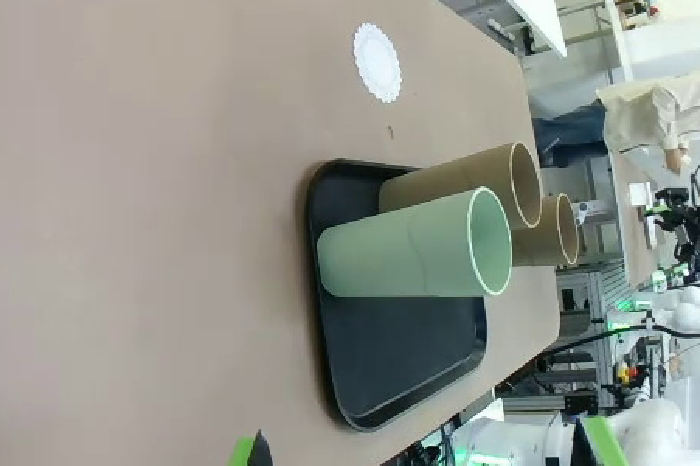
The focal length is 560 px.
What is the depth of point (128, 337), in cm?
33.1
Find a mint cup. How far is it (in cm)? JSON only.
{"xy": [416, 263], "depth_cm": 43.6}
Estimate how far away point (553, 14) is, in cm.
156.9
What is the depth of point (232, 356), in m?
0.41
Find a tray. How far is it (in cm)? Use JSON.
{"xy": [399, 370], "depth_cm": 59.3}
